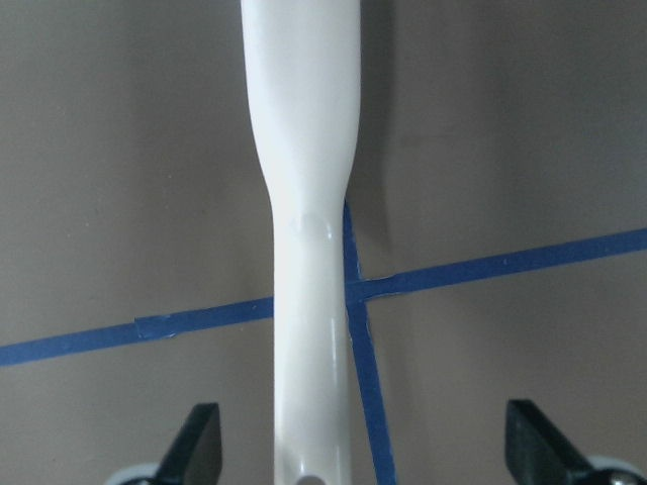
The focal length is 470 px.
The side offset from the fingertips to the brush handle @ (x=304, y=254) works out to 19 millimeters to the left.
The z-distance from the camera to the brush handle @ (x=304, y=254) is 157 millimeters.
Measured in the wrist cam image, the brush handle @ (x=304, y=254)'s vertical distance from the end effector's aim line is 55 millimeters up.
